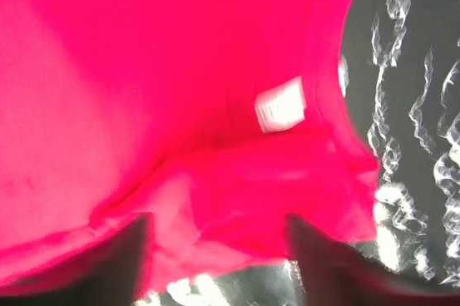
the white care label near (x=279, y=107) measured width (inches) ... 1.4
